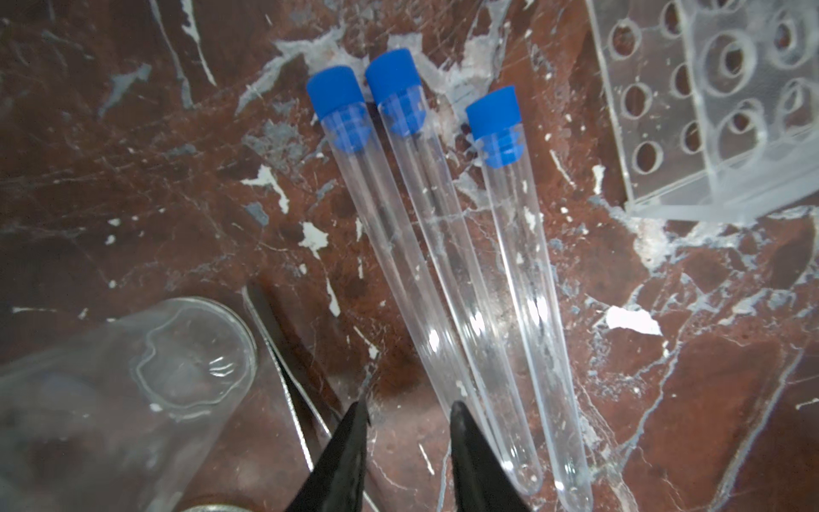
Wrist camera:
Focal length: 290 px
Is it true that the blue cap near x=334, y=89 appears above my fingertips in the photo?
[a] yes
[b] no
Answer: [a] yes
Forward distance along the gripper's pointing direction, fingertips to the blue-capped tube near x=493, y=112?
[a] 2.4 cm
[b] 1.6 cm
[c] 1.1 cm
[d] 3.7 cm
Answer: [d] 3.7 cm
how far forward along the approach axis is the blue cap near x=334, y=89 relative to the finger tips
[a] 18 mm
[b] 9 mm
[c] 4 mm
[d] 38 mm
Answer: [d] 38 mm
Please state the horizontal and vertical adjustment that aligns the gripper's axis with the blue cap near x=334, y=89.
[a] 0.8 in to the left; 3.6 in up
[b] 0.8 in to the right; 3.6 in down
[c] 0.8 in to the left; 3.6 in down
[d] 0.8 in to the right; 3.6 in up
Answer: [a] 0.8 in to the left; 3.6 in up
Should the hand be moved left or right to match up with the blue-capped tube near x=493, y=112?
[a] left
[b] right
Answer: [b] right
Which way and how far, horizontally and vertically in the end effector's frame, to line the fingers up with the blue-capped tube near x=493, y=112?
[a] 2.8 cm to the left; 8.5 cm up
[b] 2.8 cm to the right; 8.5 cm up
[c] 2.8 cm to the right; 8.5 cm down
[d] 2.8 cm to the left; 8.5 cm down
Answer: [b] 2.8 cm to the right; 8.5 cm up
